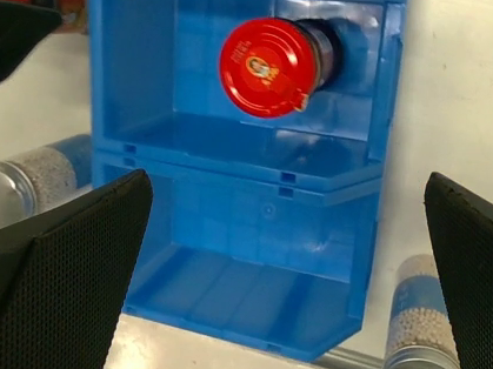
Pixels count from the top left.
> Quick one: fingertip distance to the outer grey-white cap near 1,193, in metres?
0.327m
